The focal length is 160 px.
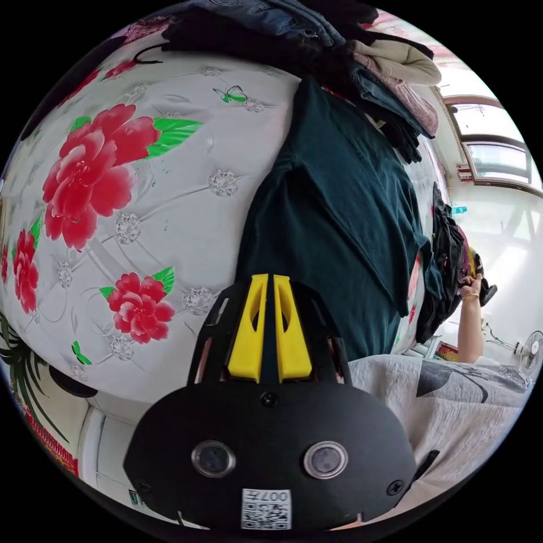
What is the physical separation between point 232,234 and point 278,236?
0.162 feet

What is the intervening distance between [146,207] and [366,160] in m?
0.361

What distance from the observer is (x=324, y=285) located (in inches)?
8.56

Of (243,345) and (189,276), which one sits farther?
(189,276)

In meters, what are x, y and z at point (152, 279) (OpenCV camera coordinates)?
(-0.119, 0.003, 0.129)

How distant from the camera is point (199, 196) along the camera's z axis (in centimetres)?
13.7

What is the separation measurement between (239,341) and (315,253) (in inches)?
6.29

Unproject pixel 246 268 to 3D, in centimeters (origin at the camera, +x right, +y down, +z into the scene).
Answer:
(-2.8, -0.8, 16.3)

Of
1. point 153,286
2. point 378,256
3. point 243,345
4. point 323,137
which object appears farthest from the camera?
point 378,256

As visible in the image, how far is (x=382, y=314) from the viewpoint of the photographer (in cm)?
30.7

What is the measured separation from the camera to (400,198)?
0.976 ft

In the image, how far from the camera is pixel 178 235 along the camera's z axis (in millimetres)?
135

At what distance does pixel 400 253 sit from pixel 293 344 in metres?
0.354

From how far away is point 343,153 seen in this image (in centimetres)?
20.1

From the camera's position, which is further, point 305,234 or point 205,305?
point 305,234

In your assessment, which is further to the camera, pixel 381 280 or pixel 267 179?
pixel 381 280

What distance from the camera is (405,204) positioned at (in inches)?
12.00

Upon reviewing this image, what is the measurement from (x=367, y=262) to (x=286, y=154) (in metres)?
0.212

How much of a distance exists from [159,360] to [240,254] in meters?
0.151

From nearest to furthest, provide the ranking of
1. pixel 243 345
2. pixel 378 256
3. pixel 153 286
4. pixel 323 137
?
pixel 243 345
pixel 153 286
pixel 323 137
pixel 378 256

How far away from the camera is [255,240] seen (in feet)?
0.527

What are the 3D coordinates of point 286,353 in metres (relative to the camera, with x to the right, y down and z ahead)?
(0.006, 0.036, 0.067)

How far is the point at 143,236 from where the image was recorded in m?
0.120
